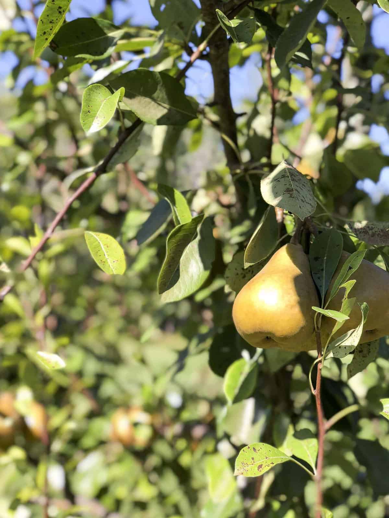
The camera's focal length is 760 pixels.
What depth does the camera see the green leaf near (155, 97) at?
It's roughly 0.674 m from the lens.
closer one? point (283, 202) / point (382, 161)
Point (283, 202) is in front.
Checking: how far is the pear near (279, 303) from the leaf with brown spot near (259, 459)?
Best guess: 0.129 m.
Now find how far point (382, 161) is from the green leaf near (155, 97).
roughly 0.375 m
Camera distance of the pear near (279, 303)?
Approximately 0.574 m.
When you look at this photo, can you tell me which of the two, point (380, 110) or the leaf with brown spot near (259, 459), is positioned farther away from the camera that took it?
Point (380, 110) sits farther back.
